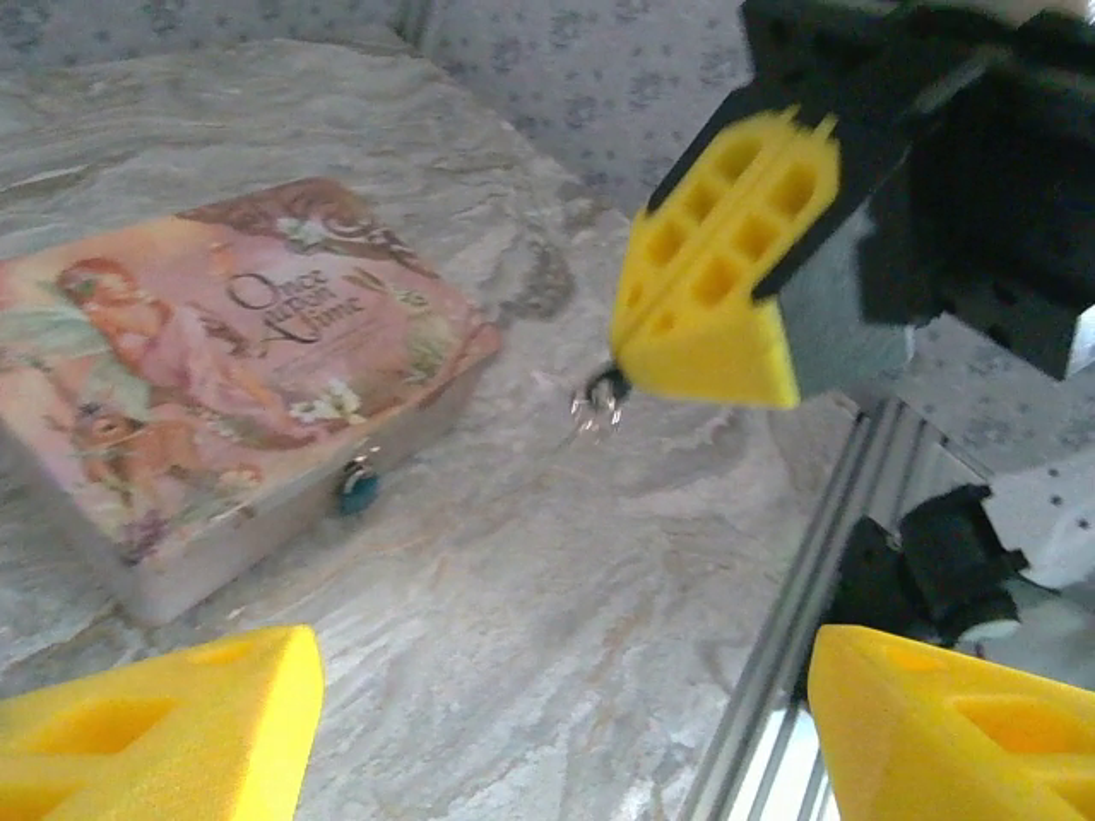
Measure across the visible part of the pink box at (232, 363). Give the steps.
Actual span ≈ 18.7 cm
Edges: (138, 227), (331, 505)
Apparent span = √((331 − 138)² + (505 − 227)²) = 338 px
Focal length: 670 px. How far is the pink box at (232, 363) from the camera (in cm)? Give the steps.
Distance = focal length × actual span ÷ apparent span = 670 × 18.7 ÷ 338 = 37.1 cm
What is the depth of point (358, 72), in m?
0.707
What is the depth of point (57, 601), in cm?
32.5
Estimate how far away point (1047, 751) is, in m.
0.067
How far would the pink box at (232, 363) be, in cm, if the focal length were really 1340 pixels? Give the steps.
Distance = focal length × actual span ÷ apparent span = 1340 × 18.7 ÷ 338 = 74.1 cm
